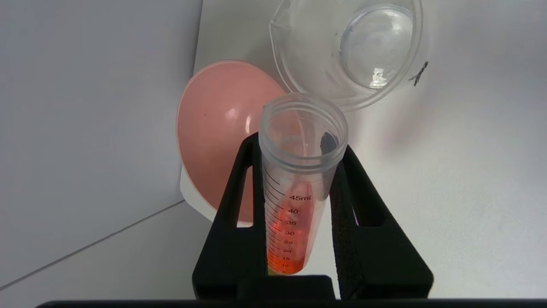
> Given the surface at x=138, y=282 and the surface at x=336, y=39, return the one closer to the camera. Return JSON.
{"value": "surface at x=336, y=39"}
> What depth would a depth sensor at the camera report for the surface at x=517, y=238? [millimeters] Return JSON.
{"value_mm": 215}
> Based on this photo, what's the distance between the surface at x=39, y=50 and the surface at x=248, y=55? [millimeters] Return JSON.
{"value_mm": 183}
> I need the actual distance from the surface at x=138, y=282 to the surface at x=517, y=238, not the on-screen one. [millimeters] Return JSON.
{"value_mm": 482}
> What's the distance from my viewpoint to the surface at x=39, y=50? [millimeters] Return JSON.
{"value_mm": 215}
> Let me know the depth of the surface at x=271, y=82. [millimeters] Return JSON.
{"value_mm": 214}
